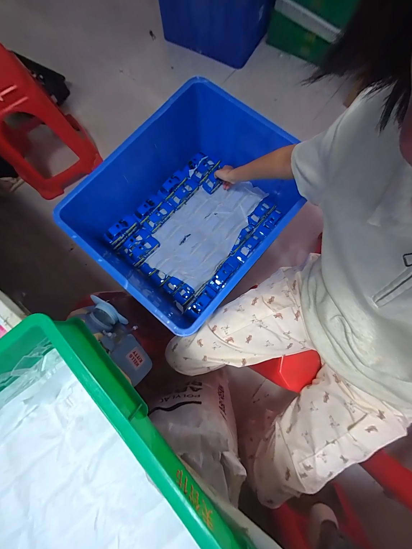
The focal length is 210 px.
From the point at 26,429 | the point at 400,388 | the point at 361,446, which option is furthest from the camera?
the point at 361,446

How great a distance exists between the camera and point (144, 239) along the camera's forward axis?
0.77 meters

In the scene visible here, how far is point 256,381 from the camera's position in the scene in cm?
99.0

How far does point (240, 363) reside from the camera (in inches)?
20.59

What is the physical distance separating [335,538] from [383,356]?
718mm

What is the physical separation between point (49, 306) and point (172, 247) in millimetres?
763

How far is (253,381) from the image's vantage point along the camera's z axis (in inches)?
38.82

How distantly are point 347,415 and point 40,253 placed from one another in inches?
51.22

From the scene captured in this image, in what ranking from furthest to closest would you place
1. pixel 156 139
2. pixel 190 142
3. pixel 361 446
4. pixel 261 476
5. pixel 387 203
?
pixel 190 142 > pixel 156 139 > pixel 261 476 > pixel 361 446 > pixel 387 203

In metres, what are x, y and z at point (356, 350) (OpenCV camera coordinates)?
(0.262, 0.133, 0.359)

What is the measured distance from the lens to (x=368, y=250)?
0.914 feet

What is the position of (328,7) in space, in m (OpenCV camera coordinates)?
(0.660, -1.446, 1.118)

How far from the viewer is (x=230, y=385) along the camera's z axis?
38.17 inches

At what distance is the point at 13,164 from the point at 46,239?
1.189ft

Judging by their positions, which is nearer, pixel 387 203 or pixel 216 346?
pixel 387 203

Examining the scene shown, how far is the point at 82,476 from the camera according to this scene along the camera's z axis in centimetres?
24.6

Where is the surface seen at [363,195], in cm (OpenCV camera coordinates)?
(19.9, -9.9, 26.2)

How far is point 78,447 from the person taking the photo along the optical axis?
256mm

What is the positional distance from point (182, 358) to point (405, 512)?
1124 millimetres

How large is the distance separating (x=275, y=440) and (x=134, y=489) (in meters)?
0.43

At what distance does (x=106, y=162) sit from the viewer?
0.57 m

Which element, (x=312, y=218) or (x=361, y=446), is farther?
(x=312, y=218)

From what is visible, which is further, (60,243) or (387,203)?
(60,243)
